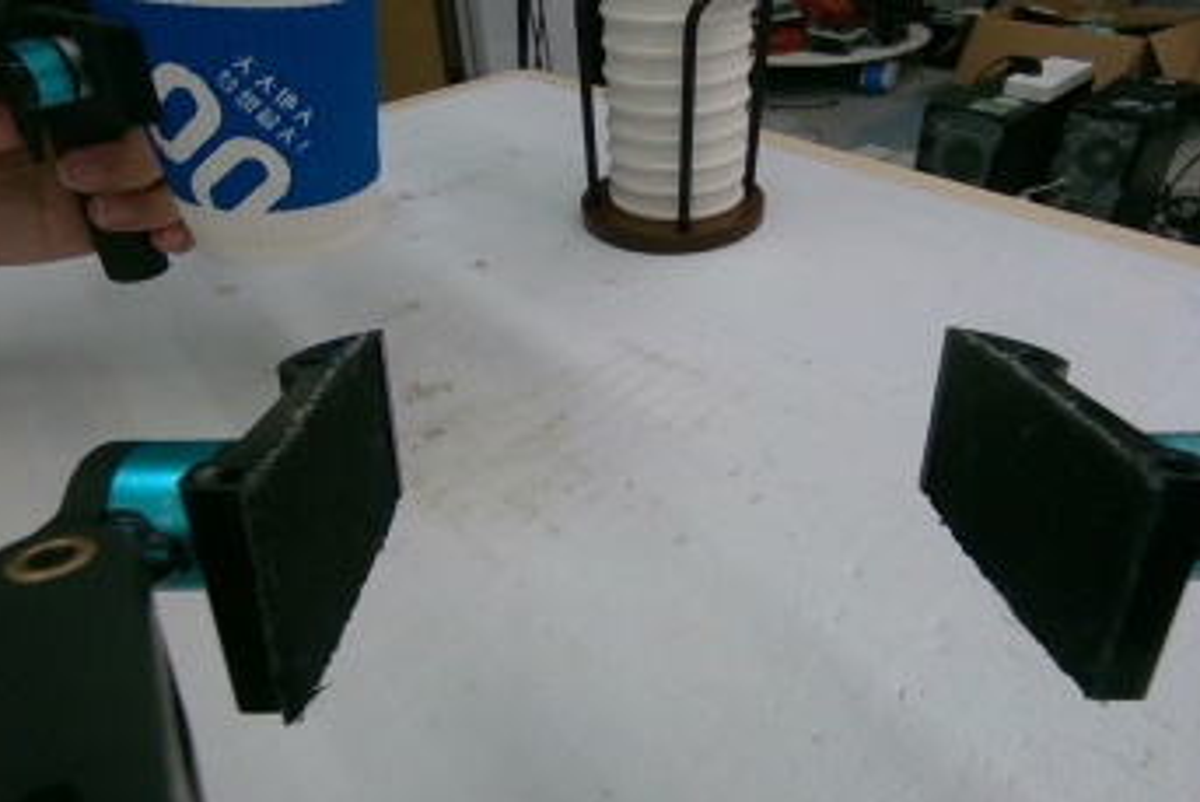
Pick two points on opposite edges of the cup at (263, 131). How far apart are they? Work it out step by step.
Actual size ≈ 5.7 cm
Endpoints: (152, 131), (376, 131)
Apparent size = 376 − 152 = 224 px
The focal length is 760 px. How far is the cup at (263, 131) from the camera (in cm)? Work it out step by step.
Distance = focal length × actual size / apparent size = 760 × 5.7 / 224 = 19.3 cm
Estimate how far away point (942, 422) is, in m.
0.108
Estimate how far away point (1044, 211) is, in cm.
43.1
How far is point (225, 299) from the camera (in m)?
0.399
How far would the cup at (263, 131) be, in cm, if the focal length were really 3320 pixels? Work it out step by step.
Distance = focal length × actual size / apparent size = 3320 × 5.7 / 224 = 84.5 cm
